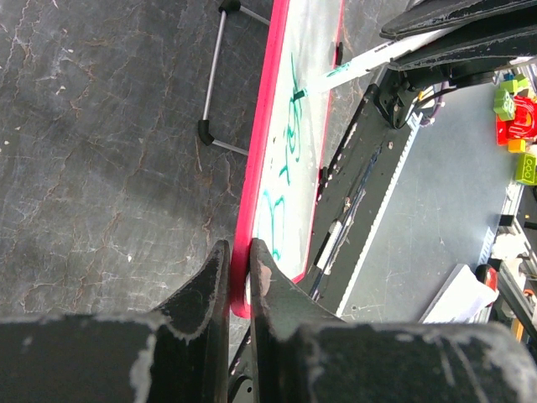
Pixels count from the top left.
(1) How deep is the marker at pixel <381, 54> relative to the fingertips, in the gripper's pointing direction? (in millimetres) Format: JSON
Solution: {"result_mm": 87}
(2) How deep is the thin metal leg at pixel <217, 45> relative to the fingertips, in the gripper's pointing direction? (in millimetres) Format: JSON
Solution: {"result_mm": 281}
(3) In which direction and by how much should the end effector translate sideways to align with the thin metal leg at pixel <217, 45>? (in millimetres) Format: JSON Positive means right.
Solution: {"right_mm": -24}
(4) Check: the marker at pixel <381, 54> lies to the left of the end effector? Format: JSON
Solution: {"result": false}
